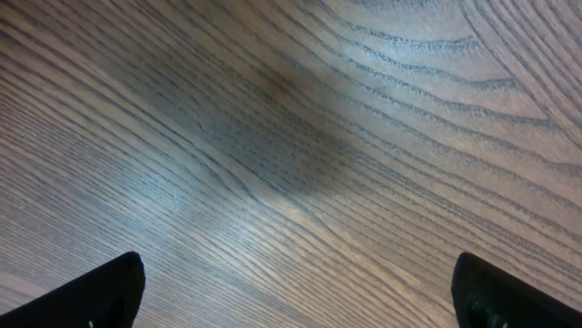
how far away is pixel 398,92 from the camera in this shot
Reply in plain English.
Pixel 398,92 has a depth from the camera of 5.8 in.

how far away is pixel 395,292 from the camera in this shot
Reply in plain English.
Pixel 395,292 has a depth from the camera of 8.1 in.

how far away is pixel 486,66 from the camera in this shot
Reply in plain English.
Pixel 486,66 has a depth from the camera of 5.6 in.

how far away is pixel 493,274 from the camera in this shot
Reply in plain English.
Pixel 493,274 has a depth from the camera of 3.0 in.

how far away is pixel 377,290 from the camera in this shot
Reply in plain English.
Pixel 377,290 has a depth from the camera of 8.0 in.

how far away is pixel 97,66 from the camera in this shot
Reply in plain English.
Pixel 97,66 has a depth from the camera of 5.6 in.

